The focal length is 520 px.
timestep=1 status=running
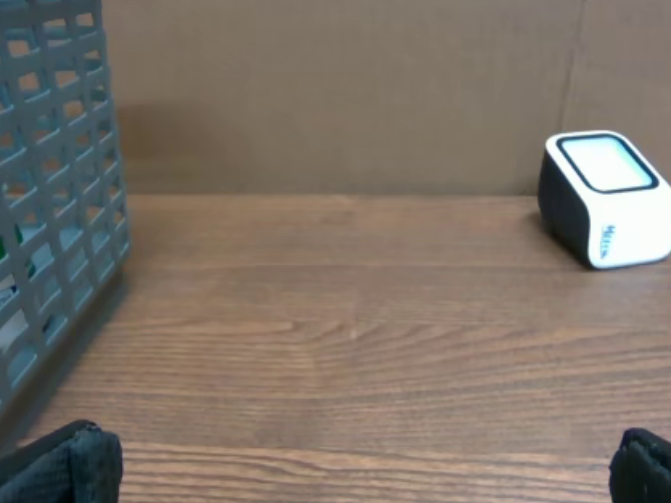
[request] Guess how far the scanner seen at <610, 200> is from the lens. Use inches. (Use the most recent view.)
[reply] 17.2 inches
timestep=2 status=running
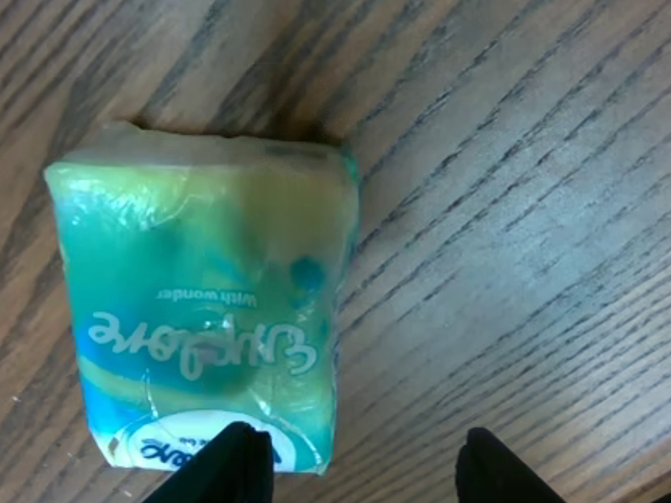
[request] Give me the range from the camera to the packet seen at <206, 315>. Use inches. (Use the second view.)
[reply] 3.8 inches
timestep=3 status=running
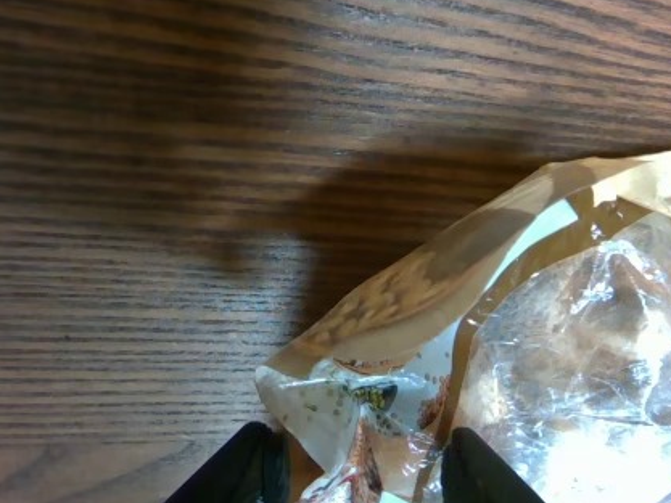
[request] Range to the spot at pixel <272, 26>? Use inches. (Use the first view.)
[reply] 22.1 inches
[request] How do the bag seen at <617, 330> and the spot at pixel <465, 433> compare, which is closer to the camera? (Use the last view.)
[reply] the spot at pixel <465, 433>
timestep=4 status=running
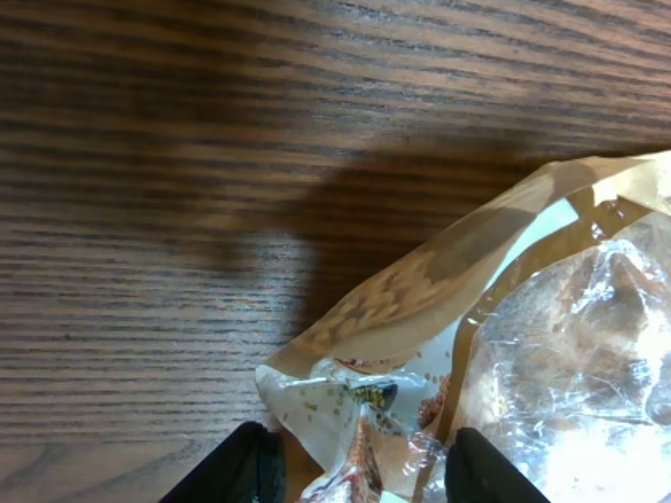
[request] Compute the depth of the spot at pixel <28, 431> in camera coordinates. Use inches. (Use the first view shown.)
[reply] 12.7 inches
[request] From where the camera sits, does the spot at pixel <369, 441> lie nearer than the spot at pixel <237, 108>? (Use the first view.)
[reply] yes
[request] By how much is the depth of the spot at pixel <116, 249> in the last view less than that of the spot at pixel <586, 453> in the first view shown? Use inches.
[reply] 7.0 inches
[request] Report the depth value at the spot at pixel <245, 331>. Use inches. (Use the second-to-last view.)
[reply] 4.7 inches
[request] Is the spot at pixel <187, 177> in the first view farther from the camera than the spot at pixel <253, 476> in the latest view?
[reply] yes
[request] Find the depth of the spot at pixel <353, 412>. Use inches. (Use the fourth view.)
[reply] 3.5 inches
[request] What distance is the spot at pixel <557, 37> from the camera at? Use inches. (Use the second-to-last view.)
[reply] 3.9 inches
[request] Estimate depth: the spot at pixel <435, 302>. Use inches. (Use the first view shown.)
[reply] 16.6 inches
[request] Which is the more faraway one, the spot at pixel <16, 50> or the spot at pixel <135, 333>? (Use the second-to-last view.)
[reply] the spot at pixel <135, 333>
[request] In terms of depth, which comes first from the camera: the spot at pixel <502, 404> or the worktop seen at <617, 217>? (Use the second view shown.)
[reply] the worktop seen at <617, 217>
